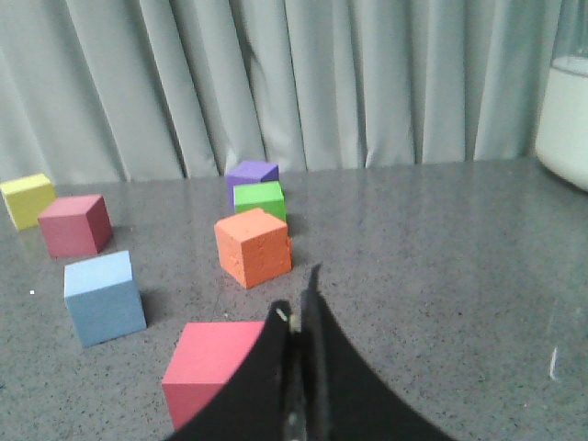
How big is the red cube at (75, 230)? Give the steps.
Physical span ≈ 7.7 cm
Edge pixels: (73, 197), (78, 255)
Apparent span = √((78 - 73)² + (255 - 197)²) = 58 px
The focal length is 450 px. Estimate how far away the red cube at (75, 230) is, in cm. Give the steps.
Distance = focal length × physical span / apparent span = 450 × 7.7 / 58 = 59.7 cm
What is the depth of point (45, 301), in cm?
50.0
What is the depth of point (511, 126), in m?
0.763
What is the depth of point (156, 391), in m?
0.371
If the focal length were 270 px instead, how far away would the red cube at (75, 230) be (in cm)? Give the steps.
Distance = focal length × physical span / apparent span = 270 × 7.7 / 58 = 35.8 cm
